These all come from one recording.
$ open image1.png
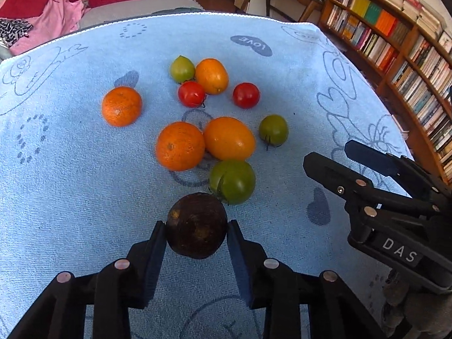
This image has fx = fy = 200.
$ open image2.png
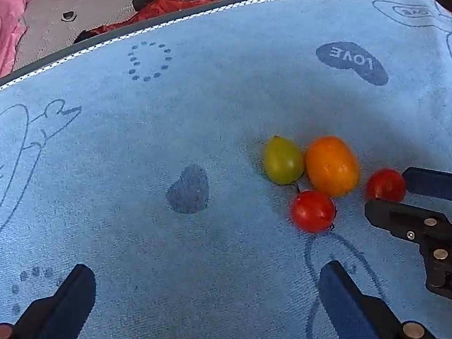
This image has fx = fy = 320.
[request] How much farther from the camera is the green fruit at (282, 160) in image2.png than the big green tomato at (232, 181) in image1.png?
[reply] 5.8 cm
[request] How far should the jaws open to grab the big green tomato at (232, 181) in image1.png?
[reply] 3.5 cm
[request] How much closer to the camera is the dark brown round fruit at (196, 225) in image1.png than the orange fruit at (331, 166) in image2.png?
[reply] 7.4 cm
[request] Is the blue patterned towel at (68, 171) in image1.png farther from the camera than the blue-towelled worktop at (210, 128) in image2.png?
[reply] nope
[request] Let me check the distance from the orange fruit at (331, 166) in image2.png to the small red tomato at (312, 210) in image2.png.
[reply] 3.1 cm
